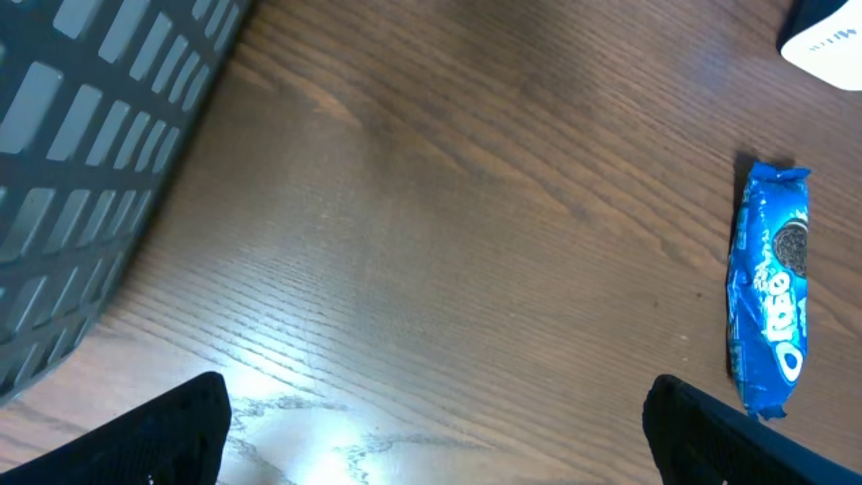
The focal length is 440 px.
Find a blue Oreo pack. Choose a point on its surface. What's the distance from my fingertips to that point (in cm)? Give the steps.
Where the fingertips would meet: pixel (429, 398), depth ≈ 9.5 cm
Blue Oreo pack: pixel (768, 280), depth ≈ 33.0 cm
Forward = object depth - fingertip depth = 33.0 - 9.5 = 23.5 cm
Right of the fingertips ≈ 25.6 cm
Down from the fingertips ≈ -0.6 cm
Straight-line distance = √(forward² + right² + down²) = √(23.5² + 25.6² + (-0.6)²) = 34.8 cm
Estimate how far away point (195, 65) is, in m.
0.23
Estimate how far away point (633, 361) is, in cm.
34.0
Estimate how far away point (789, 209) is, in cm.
32.8
